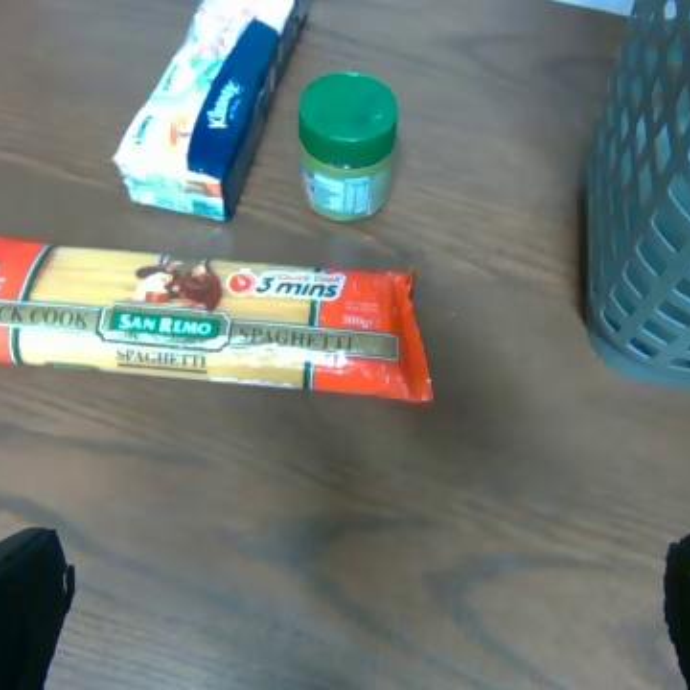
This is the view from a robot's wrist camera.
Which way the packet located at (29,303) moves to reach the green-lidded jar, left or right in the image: right.
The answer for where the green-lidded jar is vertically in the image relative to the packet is up.
